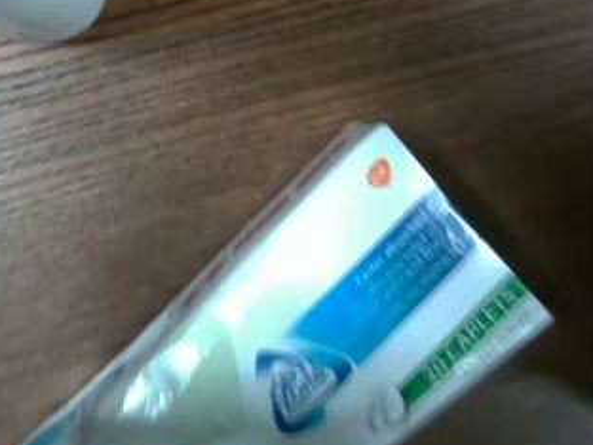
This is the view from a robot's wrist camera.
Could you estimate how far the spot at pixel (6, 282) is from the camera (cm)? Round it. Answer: The spot at pixel (6, 282) sits 13 centimetres from the camera.
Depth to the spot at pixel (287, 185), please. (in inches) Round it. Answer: The spot at pixel (287, 185) has a depth from the camera of 5 inches.
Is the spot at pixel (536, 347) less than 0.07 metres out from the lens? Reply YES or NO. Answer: NO
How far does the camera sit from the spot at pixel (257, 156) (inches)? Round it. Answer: From the viewpoint of this photo, the spot at pixel (257, 156) is 5 inches away.
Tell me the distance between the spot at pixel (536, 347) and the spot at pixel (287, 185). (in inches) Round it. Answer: The distance separating the spot at pixel (536, 347) and the spot at pixel (287, 185) is roughly 3 inches.
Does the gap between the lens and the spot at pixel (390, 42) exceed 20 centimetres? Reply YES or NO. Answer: NO
